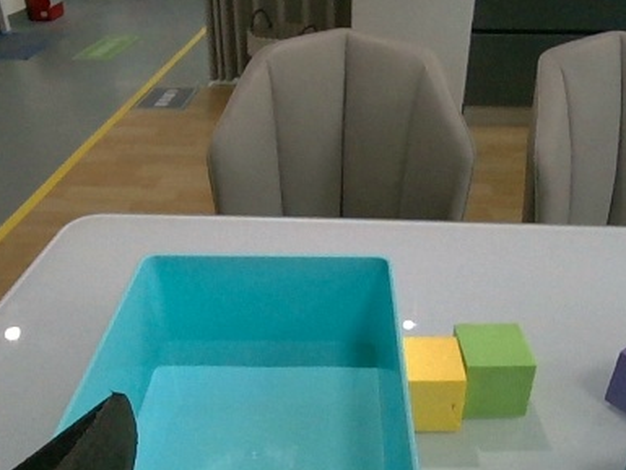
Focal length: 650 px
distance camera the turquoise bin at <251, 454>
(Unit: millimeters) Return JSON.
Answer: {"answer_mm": 529}
